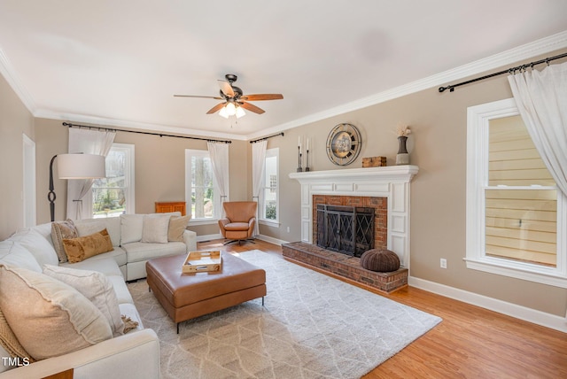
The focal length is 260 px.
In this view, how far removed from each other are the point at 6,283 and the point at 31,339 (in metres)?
0.28

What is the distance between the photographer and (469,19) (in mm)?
2156

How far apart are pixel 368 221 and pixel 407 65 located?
218 centimetres

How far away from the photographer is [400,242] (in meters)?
3.65

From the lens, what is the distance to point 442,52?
269cm

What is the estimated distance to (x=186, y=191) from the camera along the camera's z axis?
6.12 m

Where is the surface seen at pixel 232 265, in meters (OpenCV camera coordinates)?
(-0.57, 0.85, 2.93)

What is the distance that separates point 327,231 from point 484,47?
10.5 feet

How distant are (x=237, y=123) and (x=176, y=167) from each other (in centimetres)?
177

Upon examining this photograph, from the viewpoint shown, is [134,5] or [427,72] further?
[427,72]

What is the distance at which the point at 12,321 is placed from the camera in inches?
43.0

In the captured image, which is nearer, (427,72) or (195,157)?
(427,72)

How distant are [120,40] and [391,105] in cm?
335

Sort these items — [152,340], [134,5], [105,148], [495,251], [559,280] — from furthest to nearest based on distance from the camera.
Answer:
[105,148] → [495,251] → [559,280] → [134,5] → [152,340]

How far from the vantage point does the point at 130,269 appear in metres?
3.57

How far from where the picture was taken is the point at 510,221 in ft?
9.37

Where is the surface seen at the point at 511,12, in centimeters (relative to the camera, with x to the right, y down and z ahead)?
(180, -139, 206)

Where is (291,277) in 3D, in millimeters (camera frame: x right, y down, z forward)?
(121, 1270, 3771)

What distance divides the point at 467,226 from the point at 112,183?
6.02 m

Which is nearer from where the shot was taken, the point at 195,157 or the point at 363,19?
the point at 363,19

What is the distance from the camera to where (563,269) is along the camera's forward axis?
244 cm

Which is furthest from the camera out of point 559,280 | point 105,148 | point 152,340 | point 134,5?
point 105,148

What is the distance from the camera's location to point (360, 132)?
422 centimetres
